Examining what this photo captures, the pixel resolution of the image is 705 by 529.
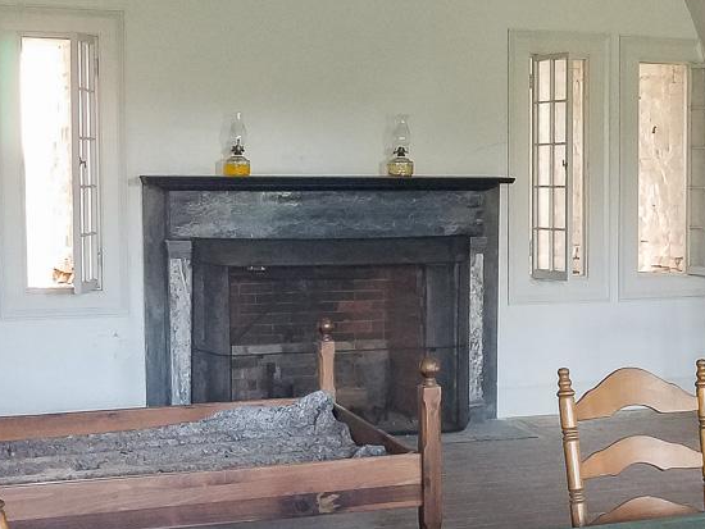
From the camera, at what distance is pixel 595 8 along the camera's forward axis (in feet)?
25.9

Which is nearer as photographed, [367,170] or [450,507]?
[450,507]

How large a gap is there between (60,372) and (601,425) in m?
3.32

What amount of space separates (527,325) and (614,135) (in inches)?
54.6

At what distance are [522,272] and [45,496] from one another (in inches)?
175

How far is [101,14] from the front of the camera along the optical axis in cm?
692

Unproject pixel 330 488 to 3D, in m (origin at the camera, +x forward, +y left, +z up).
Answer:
(4.26, 0.08, -0.78)

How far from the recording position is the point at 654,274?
8192 millimetres

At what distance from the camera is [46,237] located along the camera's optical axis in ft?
23.5

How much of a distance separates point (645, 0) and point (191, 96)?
3.08m

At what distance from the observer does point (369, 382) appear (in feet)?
25.4

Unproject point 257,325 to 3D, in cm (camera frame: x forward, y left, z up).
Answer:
(745, 58, -37)

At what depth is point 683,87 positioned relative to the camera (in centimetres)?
846

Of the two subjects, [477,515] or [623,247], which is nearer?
[477,515]

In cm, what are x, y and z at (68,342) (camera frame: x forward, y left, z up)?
(698, 160, -44)

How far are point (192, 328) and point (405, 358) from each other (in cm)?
141

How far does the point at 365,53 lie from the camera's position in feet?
24.3

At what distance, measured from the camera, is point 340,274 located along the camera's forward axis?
7.53 metres

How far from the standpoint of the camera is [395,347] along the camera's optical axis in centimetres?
774

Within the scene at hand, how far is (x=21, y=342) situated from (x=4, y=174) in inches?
36.9

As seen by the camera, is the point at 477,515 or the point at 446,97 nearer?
the point at 477,515
